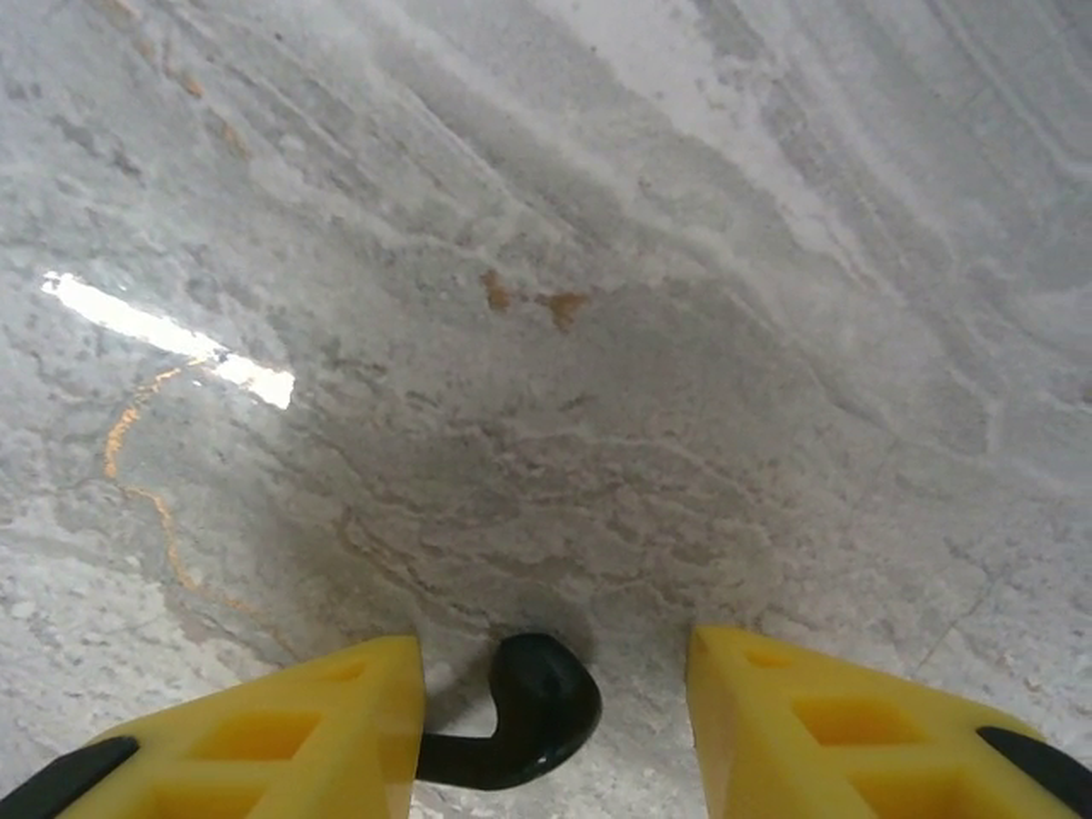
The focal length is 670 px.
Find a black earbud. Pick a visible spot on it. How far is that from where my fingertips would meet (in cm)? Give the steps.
Where the fingertips would meet: at (555, 662), depth ≈ 9.3 cm
Black earbud: at (548, 700), depth ≈ 8.8 cm
Forward = object depth − fingertip depth = 8.8 − 9.3 = -0.5 cm
Right of the fingertips ≈ -0.1 cm
Down from the fingertips ≈ 0.3 cm
Straight-line distance = √(forward² + right² + down²) = √((-0.5)² + (-0.1)² + 0.3²) = 0.6 cm
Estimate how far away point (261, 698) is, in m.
0.07
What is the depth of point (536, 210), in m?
0.07
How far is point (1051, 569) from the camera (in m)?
0.09
